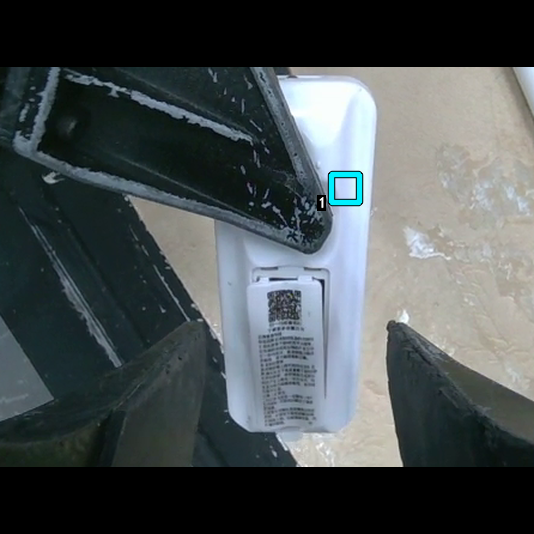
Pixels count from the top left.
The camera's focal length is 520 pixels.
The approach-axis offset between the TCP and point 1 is 3cm.
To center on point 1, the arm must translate right.
